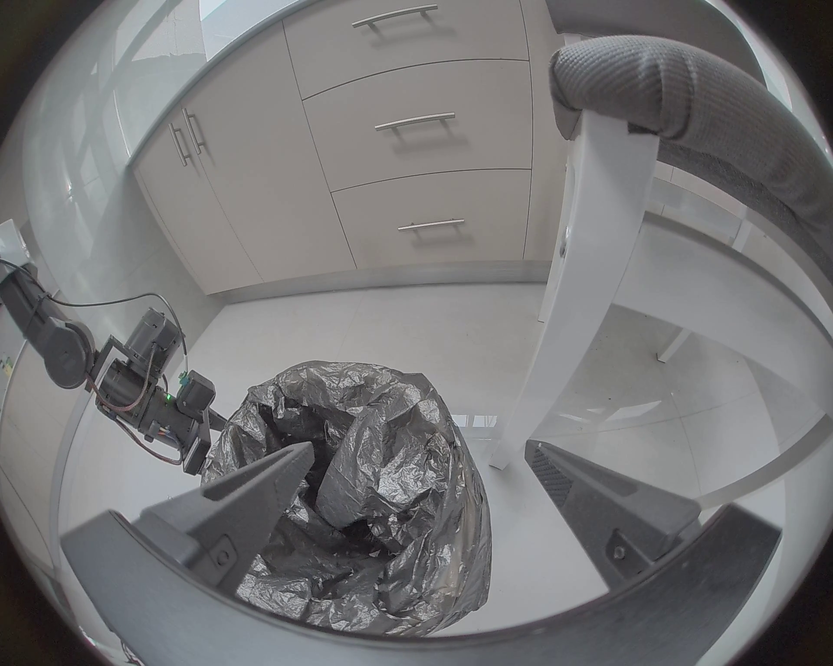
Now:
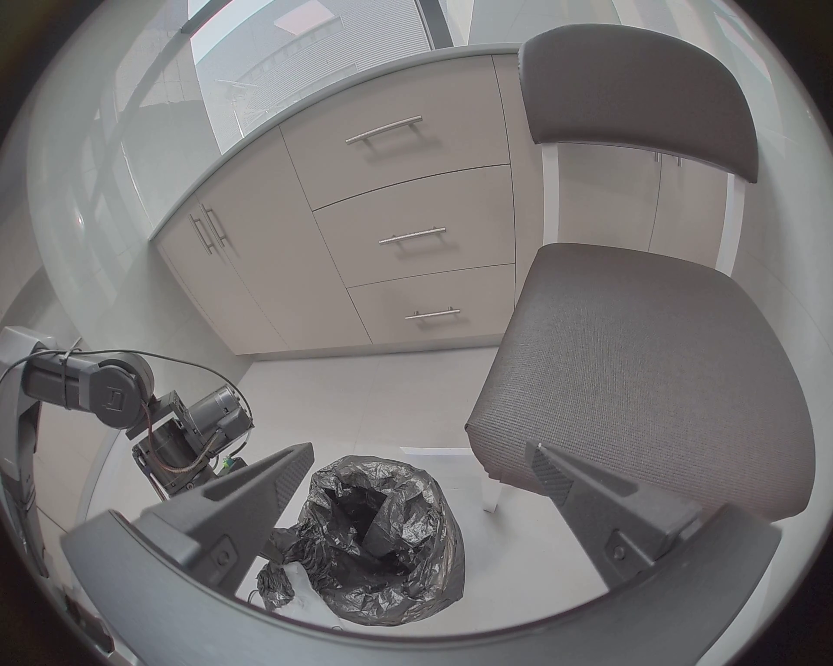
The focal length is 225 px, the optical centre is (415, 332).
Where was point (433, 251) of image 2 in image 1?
[437, 145]
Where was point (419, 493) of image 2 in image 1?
[412, 407]
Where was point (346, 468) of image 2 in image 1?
[295, 375]
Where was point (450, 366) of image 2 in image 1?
[448, 300]
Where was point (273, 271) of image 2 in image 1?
[249, 178]
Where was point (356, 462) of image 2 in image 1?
[312, 367]
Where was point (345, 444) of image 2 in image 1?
hidden
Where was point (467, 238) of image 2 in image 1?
[478, 132]
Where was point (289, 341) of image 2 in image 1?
[262, 270]
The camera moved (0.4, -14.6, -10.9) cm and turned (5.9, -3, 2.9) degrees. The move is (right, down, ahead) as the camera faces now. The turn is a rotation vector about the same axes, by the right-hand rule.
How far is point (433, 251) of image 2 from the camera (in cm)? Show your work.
Match in image 1: (437, 145)
Lens distortion: too large to triangulate
Estimated depth ≈ 51.2 cm
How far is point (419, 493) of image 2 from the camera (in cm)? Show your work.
Match in image 1: (412, 407)
Lens distortion: too large to triangulate
Estimated depth ≈ 26.3 cm
